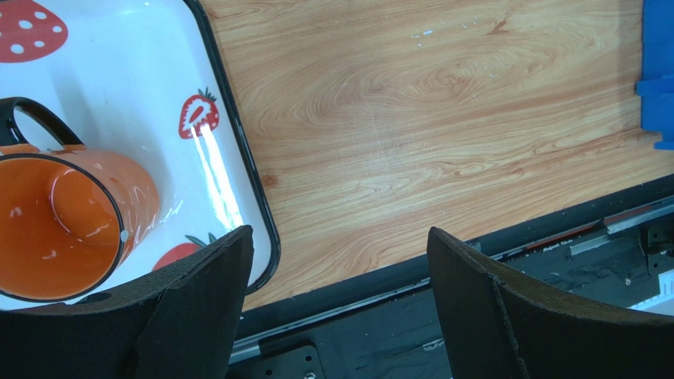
Prompt: So in this frame, is the gripper off to the left or the right of the strawberry-printed tray located at <113, 61>?
(a) left
(b) right
Response: b

Prompt: As seen in the frame, on which horizontal side of the fingertips is the orange mug located at <78, 192>?
(a) right
(b) left
Response: b

Prompt: Judging by the image, which way, down or up, should the orange mug located at <78, 192> go to reach the strawberry-printed tray located at <113, 61>?
(a) up
(b) down
Response: a

